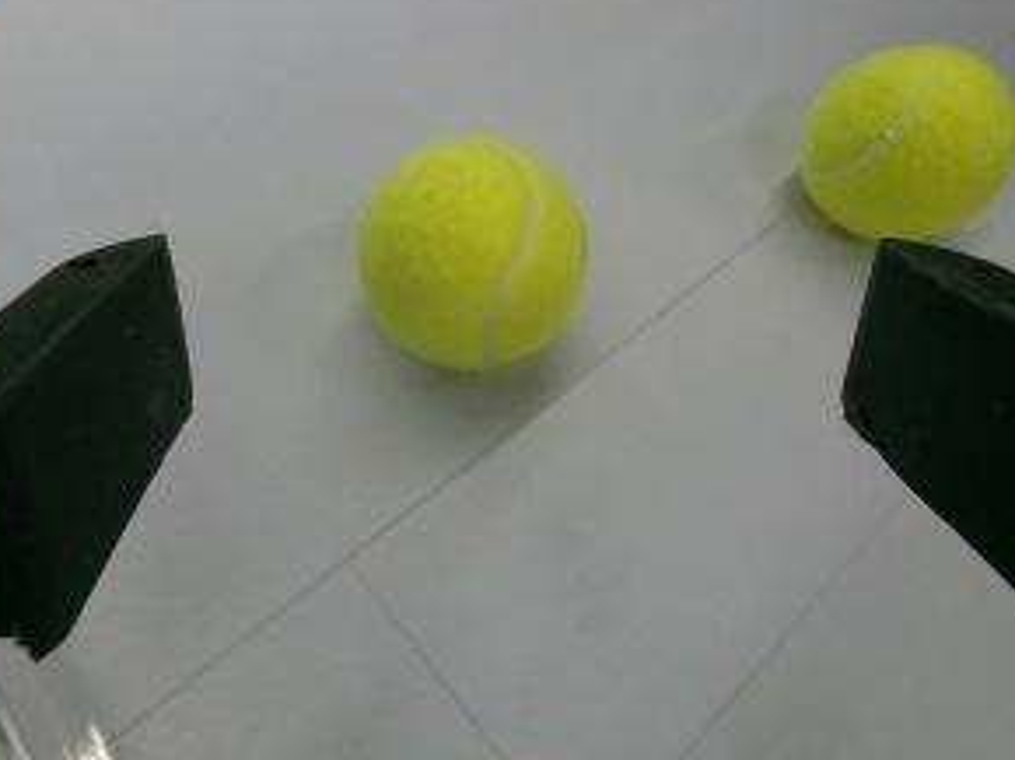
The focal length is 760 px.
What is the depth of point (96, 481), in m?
0.076
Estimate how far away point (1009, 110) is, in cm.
24.1
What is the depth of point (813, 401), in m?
0.245
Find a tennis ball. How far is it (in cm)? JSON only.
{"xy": [470, 243], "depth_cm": 19.1}
